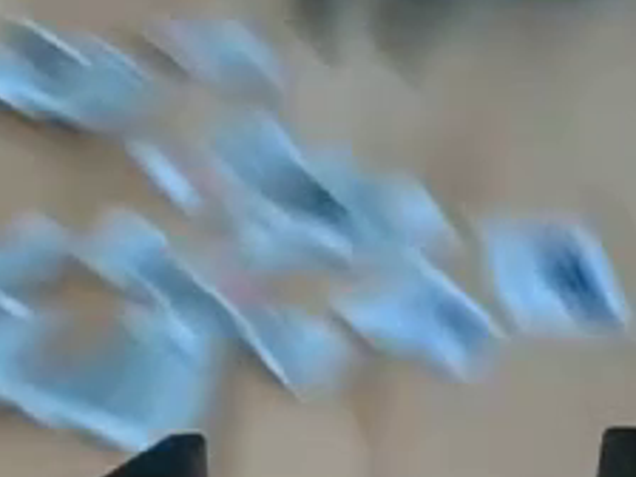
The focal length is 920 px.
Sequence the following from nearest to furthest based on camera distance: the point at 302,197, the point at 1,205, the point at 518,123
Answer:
the point at 1,205
the point at 302,197
the point at 518,123

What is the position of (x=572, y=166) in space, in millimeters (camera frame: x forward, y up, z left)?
(428, 33, -117)

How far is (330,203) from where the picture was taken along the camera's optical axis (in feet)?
1.25

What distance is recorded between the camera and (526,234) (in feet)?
1.27

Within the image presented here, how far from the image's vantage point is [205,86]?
426mm

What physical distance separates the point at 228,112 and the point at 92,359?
5.92 inches

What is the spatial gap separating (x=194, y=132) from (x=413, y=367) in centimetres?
14.6

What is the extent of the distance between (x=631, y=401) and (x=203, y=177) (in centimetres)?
18.8

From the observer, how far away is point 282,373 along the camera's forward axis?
312mm

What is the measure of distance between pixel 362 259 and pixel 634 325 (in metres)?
0.11

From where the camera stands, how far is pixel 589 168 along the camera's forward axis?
0.43 meters

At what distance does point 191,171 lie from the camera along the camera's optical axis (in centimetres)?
38.3

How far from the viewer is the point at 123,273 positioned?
0.33m

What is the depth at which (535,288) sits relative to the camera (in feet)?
1.20

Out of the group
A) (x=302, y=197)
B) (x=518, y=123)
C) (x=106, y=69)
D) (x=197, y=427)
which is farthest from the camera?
(x=518, y=123)

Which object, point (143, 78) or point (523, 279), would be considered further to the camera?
point (143, 78)

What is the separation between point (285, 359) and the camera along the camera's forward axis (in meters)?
0.32

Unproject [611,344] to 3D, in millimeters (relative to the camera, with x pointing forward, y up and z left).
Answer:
(351, -41, -112)

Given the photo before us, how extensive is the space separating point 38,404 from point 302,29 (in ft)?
0.83

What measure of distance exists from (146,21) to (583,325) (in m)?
0.25

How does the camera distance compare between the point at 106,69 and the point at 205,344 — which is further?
the point at 106,69

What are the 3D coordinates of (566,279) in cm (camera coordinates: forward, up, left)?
(37.4, -1.7, -10.0)

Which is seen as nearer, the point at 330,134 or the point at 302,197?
the point at 302,197
